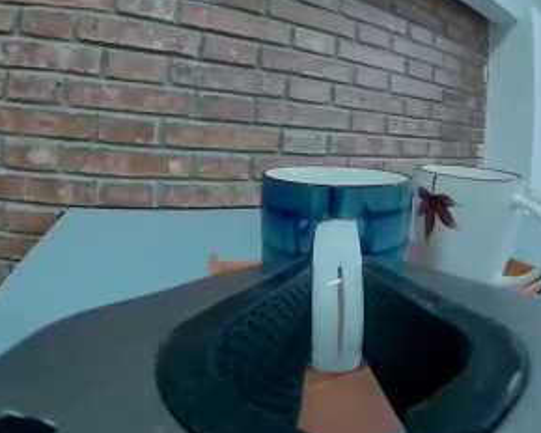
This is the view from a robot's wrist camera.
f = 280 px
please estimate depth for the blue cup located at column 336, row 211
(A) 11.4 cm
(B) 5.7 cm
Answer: (A) 11.4 cm
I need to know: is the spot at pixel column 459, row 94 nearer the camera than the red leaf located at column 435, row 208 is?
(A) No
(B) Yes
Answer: (A) No
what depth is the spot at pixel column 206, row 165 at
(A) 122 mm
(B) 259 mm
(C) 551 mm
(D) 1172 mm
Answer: (C) 551 mm
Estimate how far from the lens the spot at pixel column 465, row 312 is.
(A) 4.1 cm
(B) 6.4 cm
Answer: (B) 6.4 cm
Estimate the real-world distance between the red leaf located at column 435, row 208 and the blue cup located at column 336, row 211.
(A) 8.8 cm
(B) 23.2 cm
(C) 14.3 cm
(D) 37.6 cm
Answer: (A) 8.8 cm
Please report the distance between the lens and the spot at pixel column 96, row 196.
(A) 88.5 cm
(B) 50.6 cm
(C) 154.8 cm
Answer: (B) 50.6 cm
